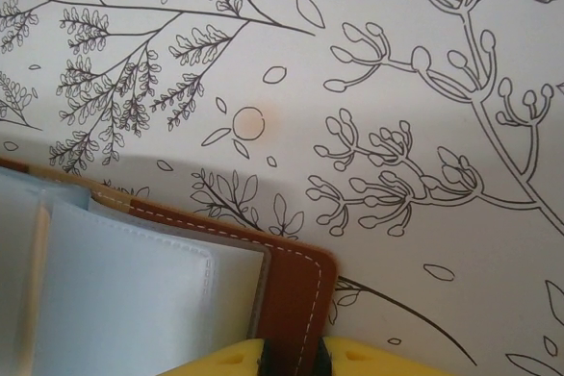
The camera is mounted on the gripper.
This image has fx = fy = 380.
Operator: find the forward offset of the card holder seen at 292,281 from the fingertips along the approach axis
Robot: roughly 0.006 metres
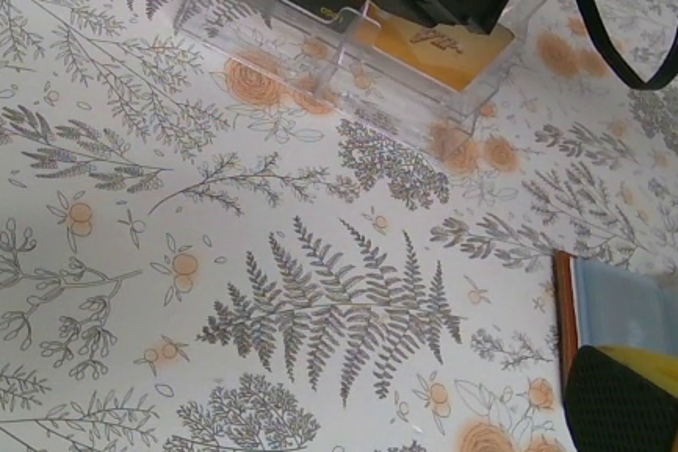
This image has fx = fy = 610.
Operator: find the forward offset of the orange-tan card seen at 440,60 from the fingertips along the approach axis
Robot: roughly 0.310 metres
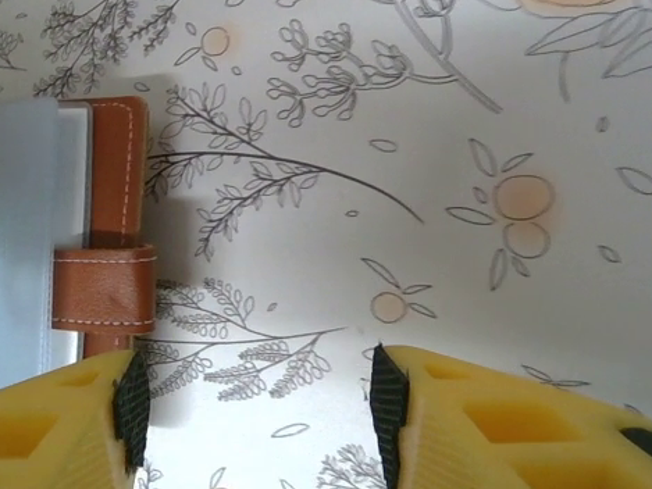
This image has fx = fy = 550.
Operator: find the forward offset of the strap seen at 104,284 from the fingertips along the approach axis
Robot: roughly 0.044 metres
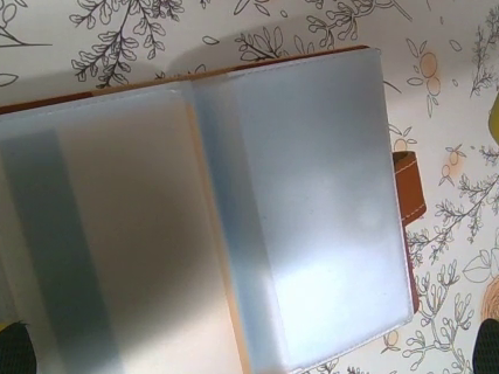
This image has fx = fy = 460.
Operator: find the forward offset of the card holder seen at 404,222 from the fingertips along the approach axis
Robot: roughly 0.073 metres
